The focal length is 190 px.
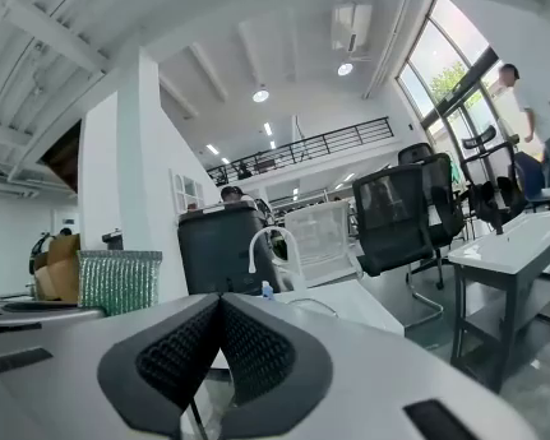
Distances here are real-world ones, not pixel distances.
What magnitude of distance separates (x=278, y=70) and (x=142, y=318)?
21.454ft

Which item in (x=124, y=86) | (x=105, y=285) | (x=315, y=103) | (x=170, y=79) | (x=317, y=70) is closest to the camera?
(x=105, y=285)

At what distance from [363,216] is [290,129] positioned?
6029 mm

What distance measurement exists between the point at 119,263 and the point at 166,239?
35.01 inches

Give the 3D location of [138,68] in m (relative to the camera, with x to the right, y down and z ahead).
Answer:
(-0.854, -1.031, 0.833)

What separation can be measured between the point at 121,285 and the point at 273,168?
6533 mm

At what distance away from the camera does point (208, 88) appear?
4890 mm

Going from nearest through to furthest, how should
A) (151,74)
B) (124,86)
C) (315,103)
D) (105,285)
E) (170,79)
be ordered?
(105,285)
(124,86)
(151,74)
(170,79)
(315,103)

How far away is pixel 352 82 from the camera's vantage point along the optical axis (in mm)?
5779

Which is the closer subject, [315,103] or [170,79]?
[170,79]

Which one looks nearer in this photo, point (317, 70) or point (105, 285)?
point (105, 285)

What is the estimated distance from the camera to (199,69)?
4.036m

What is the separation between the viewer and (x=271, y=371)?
2.81 inches

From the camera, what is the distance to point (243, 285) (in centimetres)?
110.9

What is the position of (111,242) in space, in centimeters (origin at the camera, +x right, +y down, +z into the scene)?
(-115.1, 19.8, 106.1)

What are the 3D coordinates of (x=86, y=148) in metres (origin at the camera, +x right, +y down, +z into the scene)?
(-1.653, -0.631, 1.105)

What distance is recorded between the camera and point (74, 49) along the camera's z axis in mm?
569

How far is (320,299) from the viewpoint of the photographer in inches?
33.35

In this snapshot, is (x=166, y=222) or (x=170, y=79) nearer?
(x=166, y=222)

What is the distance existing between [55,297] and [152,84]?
1.937 meters

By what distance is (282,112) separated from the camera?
5895mm

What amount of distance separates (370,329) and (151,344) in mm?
84

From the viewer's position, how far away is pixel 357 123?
6047mm
